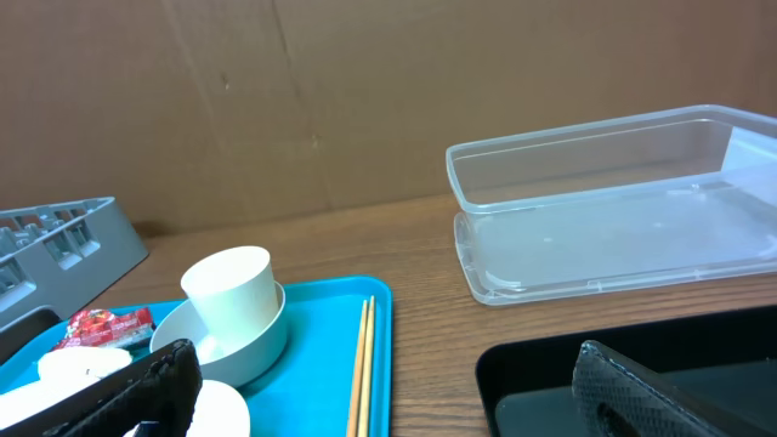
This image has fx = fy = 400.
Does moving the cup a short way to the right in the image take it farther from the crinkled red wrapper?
yes

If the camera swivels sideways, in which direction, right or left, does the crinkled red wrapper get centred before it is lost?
left

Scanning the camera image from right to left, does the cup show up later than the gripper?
yes

